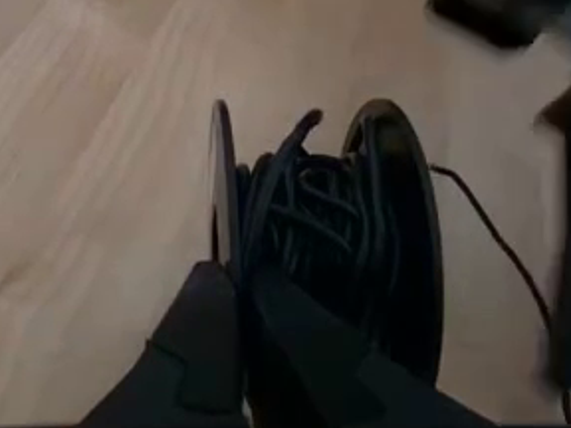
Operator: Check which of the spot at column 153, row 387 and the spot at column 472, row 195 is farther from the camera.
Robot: the spot at column 472, row 195
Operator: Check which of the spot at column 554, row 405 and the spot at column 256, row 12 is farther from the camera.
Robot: the spot at column 256, row 12
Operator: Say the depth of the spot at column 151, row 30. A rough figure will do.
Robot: 255 millimeters
